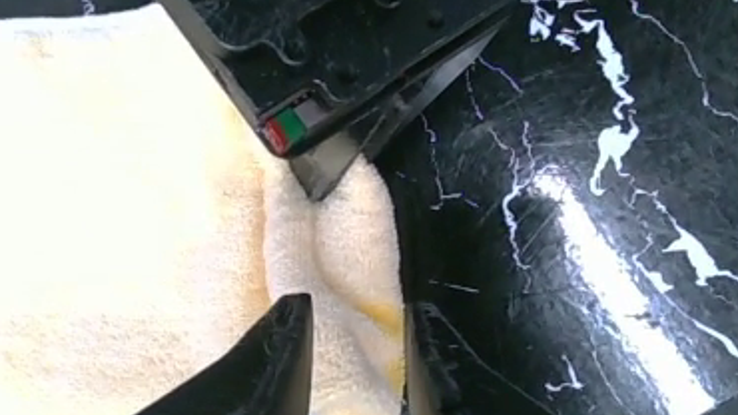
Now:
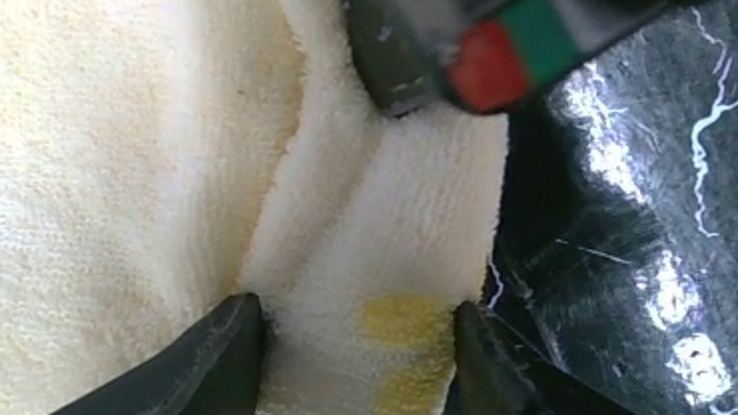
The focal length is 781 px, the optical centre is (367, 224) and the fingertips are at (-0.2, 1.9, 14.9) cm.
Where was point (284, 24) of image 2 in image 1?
[248, 154]
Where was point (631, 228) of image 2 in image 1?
[475, 267]
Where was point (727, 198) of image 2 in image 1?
[532, 242]
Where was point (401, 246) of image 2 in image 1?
[351, 273]
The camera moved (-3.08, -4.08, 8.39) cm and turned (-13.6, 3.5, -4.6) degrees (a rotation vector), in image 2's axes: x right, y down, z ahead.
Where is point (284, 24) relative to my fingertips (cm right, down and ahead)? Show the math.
Match in image 1: (248, 154)
Lens distortion: small
With the camera's turn undone = (248, 154) rotated by (13.6, -3.5, 4.6) degrees = (205, -55)
Parallax in x = 205 − 284 = -79 px
Pixels from centre = 205 − 367 = -162 px
Depth = (focal length × move right − pixels from centre × move ahead) ÷ parallax = (781 × (-3.08) − (-162) × 8.39) ÷ (-79) = (-2405.48 − (-1359.18)) ÷ (-79) = -1046.3 ÷ (-79) = 13.2 cm
Right of the camera = (x − centre x) × depth ÷ focal length = (284 − 367) × 13.2 ÷ 781 = -1.4 cm
Down from the camera = (y − centre y) × depth ÷ focal length = (24 − 224) × 13.2 ÷ 781 = -3.4 cm
Offset = (right, down, depth) − fingertips = (-1.4, -3.4, 13.2) − (-0.2, 1.9, 14.9) = (-1.2, -5.3, -1.7) cm
If I closed now, would that point be between the fingertips? no
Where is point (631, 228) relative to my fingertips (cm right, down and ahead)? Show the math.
Match in image 1: (475, 267)
Lens distortion: small
With the camera's turn undone = (475, 267) rotated by (13.6, -3.5, 4.6) degrees = (431, 87)
Parallax in x = 431 − 631 = -200 px
Pixels from centre = 431 − 367 = 64 px
Depth = (focal length × move right − pixels from centre × move ahead) ÷ parallax = (781 × (-3.08) − 64 × 8.39) ÷ (-200) = (-2405.48 − 536.96) ÷ (-200) = -2942.44 ÷ (-200) = 14.7 cm
Right of the camera = (x − centre x) × depth ÷ focal length = (631 − 367) × 14.7 ÷ 781 = 5.0 cm
Down from the camera = (y − centre y) × depth ÷ focal length = (228 − 224) × 14.7 ÷ 781 = 0.1 cm
Offset = (right, down, depth) − fingertips = (5.0, 0.1, 14.7) − (-0.2, 1.9, 14.9) = (5.2, -1.8, -0.2) cm
If I closed now, would that point be between the fingertips? no
